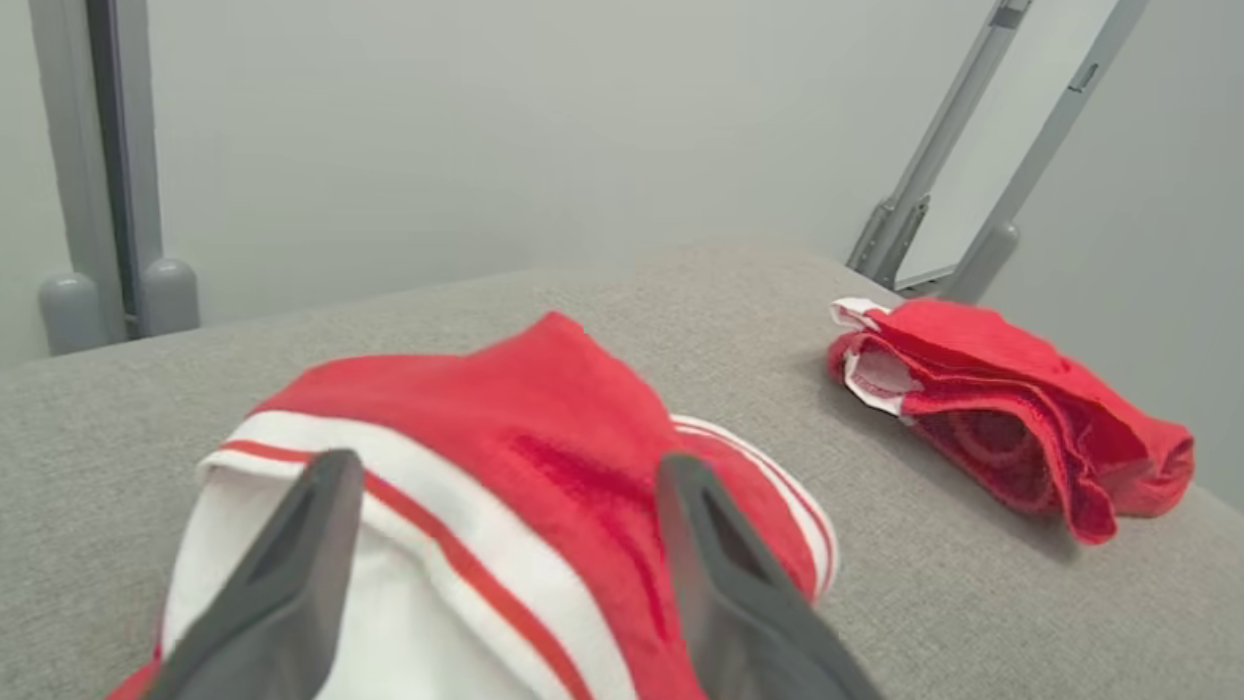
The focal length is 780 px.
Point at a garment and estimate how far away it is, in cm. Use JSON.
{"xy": [1018, 413], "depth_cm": 32.4}
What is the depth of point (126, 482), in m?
0.262
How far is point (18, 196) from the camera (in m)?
0.497
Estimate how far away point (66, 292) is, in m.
0.551
